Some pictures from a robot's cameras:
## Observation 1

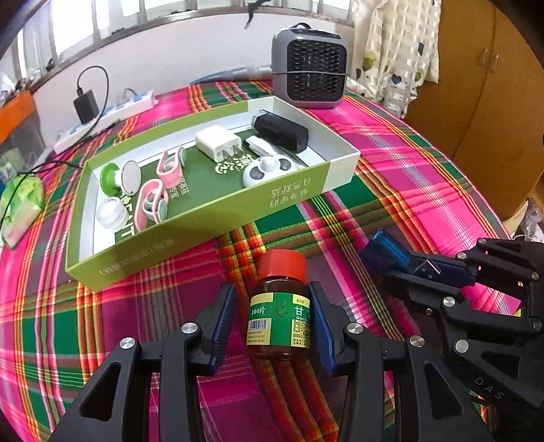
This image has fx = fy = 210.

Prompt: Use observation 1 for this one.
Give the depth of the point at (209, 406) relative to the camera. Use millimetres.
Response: 79 millimetres

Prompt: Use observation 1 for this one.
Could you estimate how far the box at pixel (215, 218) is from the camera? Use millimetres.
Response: 131 millimetres

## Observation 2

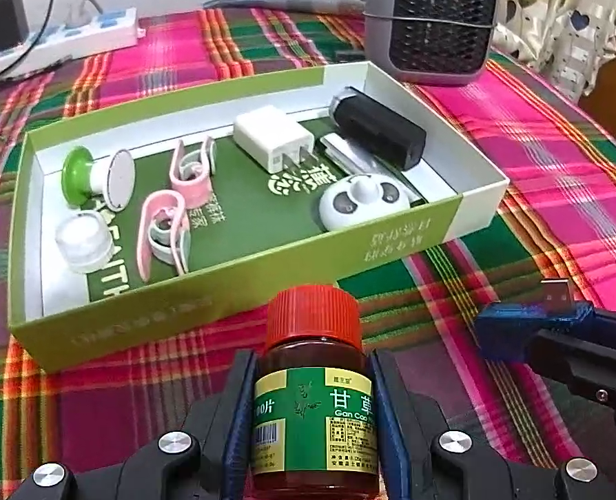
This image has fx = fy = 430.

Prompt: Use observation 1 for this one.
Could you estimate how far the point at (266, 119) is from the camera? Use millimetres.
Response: 211 millimetres

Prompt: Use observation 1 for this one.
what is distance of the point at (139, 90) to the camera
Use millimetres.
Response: 429 millimetres

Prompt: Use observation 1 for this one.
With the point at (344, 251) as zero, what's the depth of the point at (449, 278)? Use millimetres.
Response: -49 millimetres

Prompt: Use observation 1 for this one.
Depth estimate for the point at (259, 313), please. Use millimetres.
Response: 91 millimetres

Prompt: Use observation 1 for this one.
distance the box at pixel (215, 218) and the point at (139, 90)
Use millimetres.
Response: 580 millimetres

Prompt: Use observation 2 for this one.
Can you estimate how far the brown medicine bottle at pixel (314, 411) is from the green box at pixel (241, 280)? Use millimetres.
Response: 81 millimetres

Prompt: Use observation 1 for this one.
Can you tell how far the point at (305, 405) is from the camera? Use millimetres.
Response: 82 millimetres

